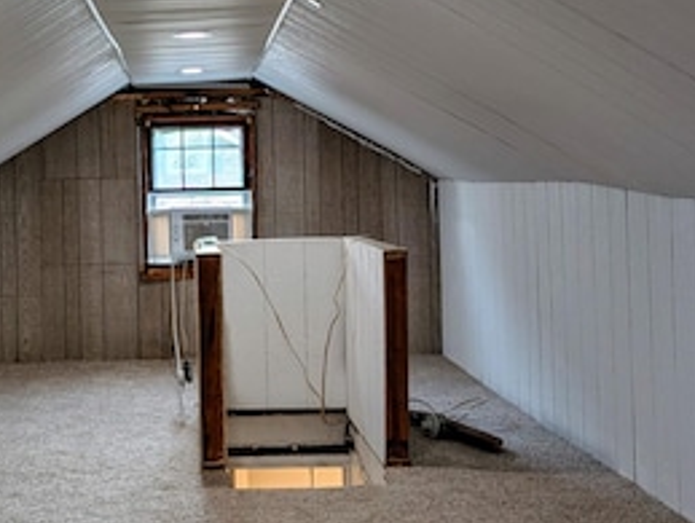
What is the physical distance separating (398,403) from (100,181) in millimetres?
4982

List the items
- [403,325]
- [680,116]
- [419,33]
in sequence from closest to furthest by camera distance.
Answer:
[680,116]
[419,33]
[403,325]

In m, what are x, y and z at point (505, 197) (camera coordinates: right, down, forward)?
(1.00, -0.42, 8.69)

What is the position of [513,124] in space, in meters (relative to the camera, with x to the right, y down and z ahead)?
(0.77, -0.64, 6.28)

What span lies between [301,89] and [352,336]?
252 cm

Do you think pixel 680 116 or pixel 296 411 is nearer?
pixel 680 116

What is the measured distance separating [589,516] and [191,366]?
506 cm

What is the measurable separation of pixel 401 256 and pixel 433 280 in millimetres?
4853

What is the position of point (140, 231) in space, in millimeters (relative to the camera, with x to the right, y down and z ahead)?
(-1710, -241, 10921)

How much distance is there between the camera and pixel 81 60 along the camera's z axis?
24.9 ft

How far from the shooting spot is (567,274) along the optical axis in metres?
7.40

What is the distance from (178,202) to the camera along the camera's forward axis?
36.0 feet

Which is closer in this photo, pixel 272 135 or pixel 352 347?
pixel 352 347

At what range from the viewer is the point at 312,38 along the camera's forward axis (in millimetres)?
7010

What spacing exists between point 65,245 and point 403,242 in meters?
2.79

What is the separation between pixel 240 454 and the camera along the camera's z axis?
307 inches

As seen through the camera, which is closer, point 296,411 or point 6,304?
point 296,411

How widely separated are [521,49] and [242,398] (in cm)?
394

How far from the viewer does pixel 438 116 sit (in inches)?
288

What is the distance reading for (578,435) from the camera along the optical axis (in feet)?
23.7

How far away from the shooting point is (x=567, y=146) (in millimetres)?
5966

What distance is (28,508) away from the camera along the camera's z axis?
5.74 m

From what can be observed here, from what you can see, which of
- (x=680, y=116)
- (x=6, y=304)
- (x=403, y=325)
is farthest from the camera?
(x=6, y=304)
